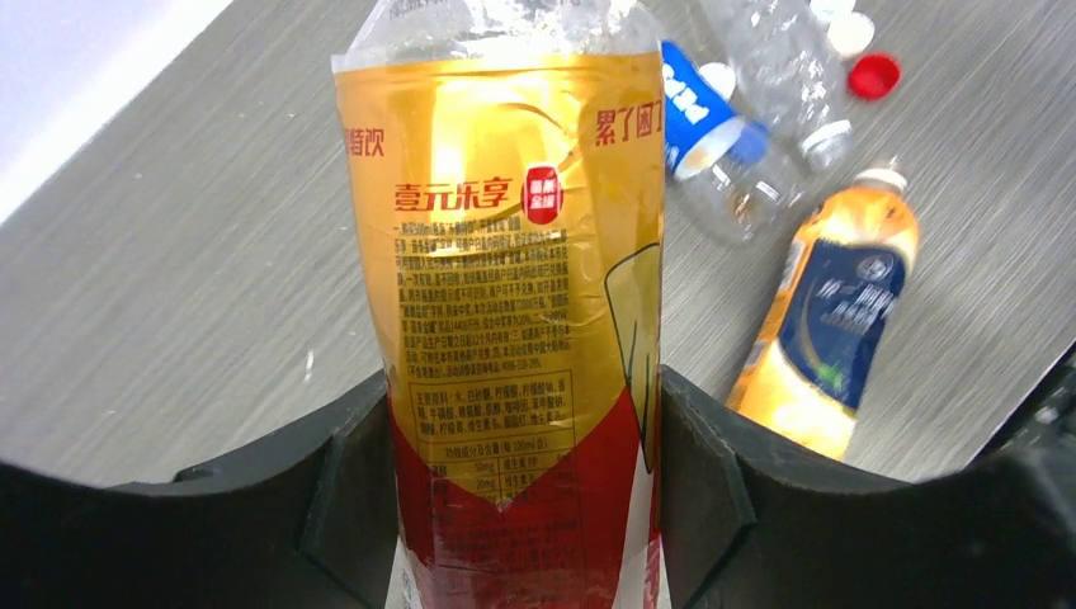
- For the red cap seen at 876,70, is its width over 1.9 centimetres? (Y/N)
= Y.
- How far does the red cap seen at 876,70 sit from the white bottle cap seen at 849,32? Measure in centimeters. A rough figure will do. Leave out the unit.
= 4
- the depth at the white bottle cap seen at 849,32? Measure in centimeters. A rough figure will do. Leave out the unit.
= 40
